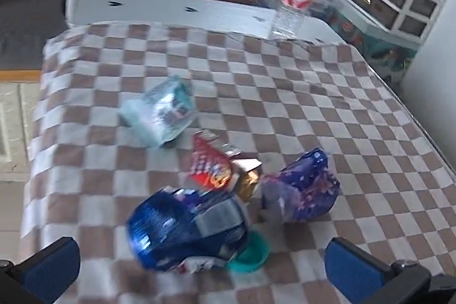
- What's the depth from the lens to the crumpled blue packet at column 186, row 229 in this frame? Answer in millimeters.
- 312 mm
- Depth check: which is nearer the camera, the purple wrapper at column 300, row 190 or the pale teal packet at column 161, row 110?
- the purple wrapper
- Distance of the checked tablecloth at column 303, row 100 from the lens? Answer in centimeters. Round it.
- 63 cm
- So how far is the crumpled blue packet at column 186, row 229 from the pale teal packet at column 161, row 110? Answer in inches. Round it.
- 8 in
